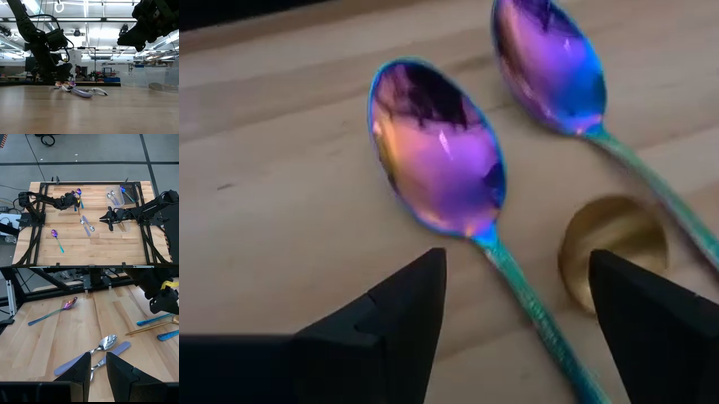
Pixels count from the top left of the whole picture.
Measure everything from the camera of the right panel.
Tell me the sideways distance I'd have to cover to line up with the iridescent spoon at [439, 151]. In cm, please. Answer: Left by 2.6 cm
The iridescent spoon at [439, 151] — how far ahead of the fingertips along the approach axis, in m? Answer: 0.020 m
